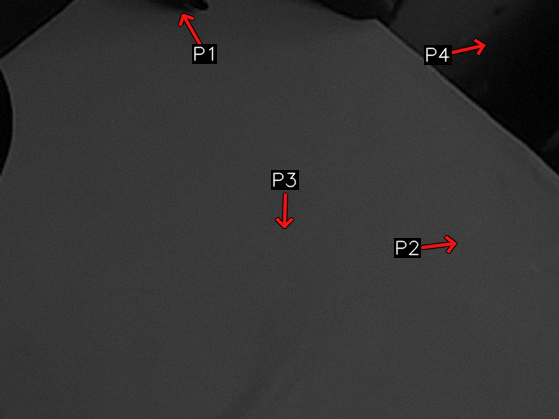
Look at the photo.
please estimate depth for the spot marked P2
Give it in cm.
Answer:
~40.4 centimeters
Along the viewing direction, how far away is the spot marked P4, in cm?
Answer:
~123.7 centimeters
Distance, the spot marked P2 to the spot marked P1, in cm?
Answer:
~15.6 centimeters
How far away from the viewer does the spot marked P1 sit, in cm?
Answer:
~43.6 centimeters
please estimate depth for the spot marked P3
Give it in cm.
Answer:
~36.7 centimeters
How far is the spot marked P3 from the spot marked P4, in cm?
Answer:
~93.0 centimeters
